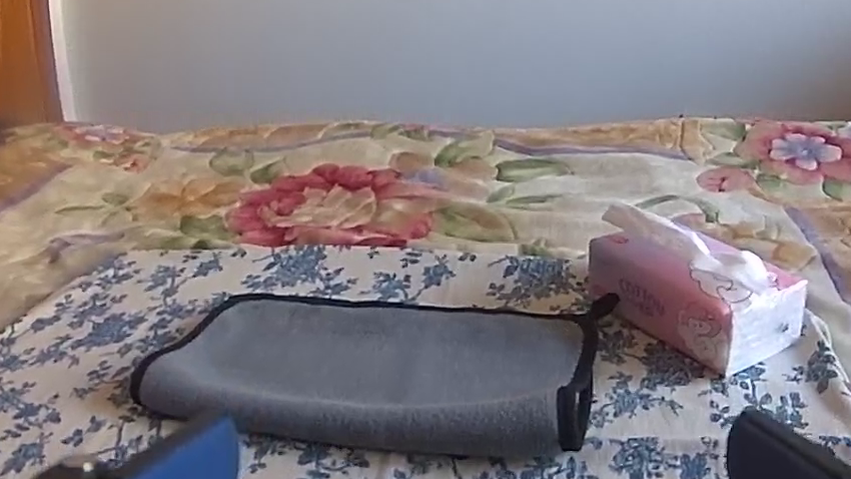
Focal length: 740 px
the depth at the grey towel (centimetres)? 50.3 centimetres
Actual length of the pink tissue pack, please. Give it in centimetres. 18.0 centimetres
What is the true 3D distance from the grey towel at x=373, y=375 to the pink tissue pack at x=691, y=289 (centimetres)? 23.0 centimetres
